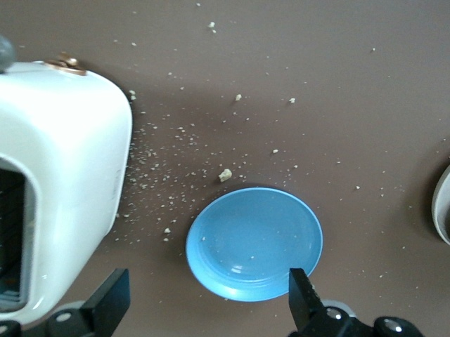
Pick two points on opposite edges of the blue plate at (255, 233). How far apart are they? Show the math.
True size ≈ 19.4 cm
Edge pixels: (203, 283), (304, 204)
Size in pixels = sqrt((304 - 203)^2 + (283 - 204)^2) = 128 px
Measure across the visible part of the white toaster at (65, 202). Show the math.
True size ≈ 21.3 cm
Edge pixels: (65, 69), (65, 291)
Size in pixels = 291 - 69 = 222 px
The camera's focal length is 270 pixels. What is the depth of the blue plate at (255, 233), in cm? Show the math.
Depth = focal length * true size / size in pixels = 270 * 19.4 / 128 = 40.9 cm
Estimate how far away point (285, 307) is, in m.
0.471
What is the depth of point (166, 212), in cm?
39.1
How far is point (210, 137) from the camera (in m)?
0.355
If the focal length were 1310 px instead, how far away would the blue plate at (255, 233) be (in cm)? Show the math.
Depth = focal length * true size / size in pixels = 1310 * 19.4 / 128 = 198.5 cm
